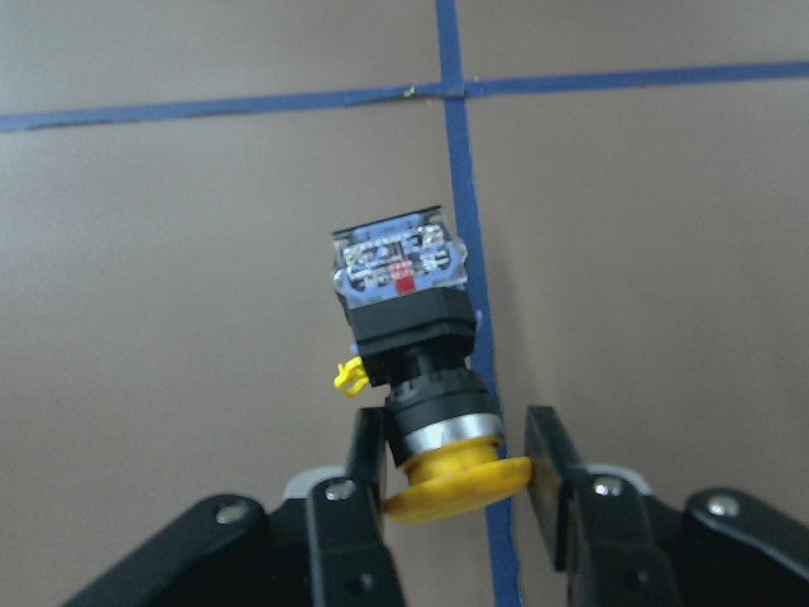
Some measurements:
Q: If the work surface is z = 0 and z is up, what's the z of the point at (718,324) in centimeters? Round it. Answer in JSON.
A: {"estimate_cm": 0}
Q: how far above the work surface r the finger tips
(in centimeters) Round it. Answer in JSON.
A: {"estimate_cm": 3}
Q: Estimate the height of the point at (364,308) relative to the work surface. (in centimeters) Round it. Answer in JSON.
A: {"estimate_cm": 5}
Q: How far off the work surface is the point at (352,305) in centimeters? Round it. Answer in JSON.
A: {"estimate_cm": 5}
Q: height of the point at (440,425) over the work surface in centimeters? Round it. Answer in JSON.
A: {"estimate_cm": 5}
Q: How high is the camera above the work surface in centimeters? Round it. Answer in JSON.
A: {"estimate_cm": 19}
